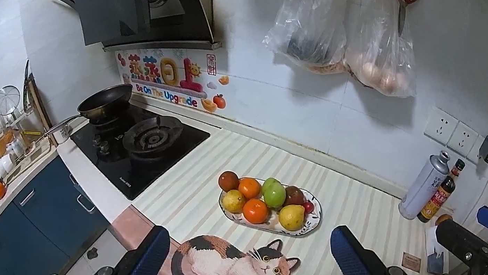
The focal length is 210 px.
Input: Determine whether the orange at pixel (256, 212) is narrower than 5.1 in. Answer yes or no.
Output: Yes.
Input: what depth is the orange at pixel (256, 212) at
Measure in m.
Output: 0.51
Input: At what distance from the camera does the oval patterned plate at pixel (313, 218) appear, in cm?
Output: 53
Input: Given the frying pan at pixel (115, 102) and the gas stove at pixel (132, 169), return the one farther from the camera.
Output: frying pan
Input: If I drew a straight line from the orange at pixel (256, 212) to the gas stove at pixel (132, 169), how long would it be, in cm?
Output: 47
